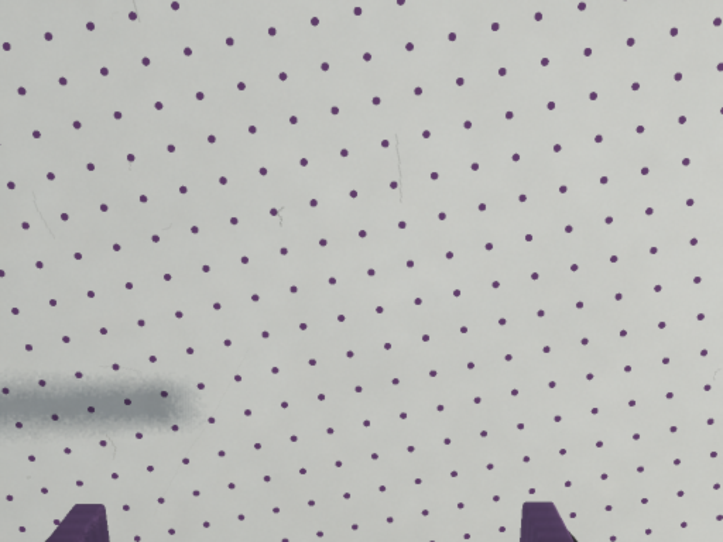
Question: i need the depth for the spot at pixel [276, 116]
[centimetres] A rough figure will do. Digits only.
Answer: 15

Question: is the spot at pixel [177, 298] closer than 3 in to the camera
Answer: no

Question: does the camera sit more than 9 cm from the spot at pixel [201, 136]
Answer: yes

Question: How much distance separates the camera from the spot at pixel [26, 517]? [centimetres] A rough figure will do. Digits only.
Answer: 18

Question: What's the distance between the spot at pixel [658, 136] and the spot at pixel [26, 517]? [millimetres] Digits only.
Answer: 226

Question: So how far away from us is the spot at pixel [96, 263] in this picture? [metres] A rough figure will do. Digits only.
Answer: 0.16

